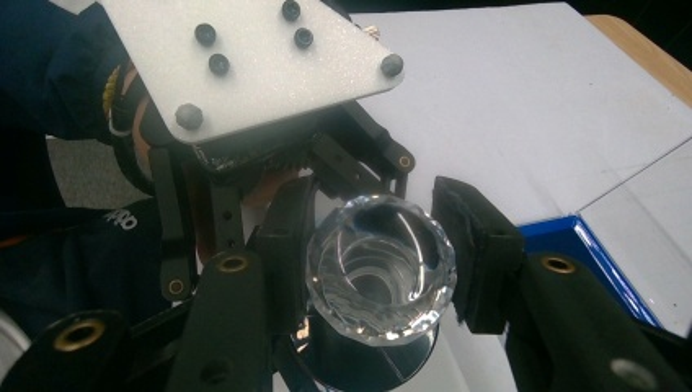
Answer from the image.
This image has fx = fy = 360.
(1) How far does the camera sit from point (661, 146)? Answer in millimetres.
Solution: 323
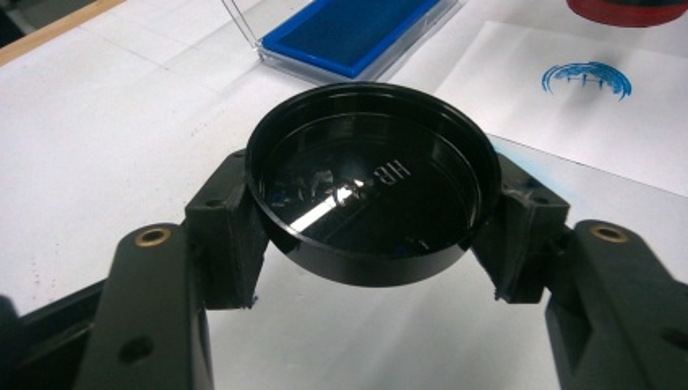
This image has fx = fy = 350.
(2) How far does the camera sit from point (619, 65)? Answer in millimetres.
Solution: 207
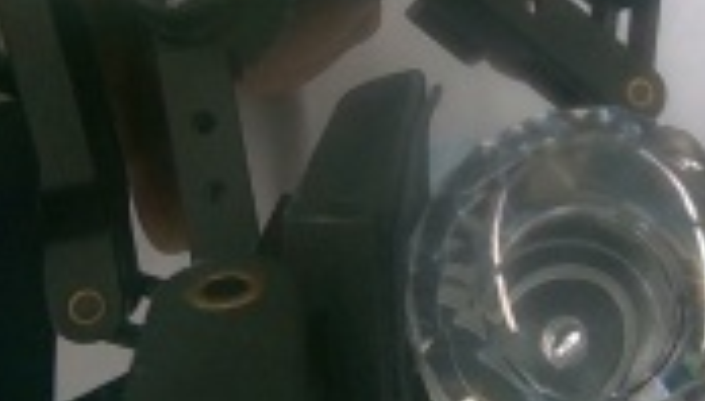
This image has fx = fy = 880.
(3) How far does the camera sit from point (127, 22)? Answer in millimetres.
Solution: 138
